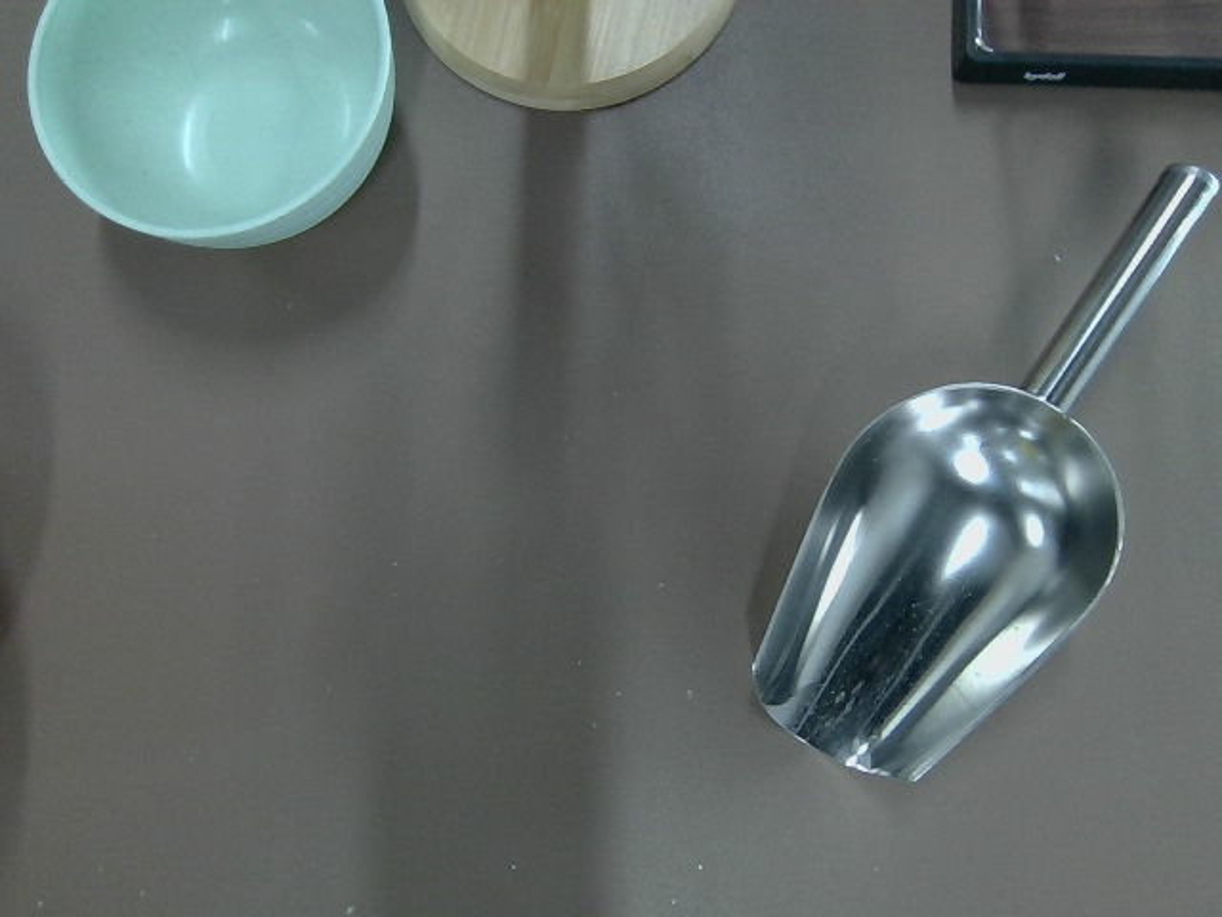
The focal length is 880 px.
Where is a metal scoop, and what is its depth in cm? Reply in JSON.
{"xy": [961, 545], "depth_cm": 31.5}
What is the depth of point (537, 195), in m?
0.364
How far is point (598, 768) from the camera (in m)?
0.336
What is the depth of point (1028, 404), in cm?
29.7
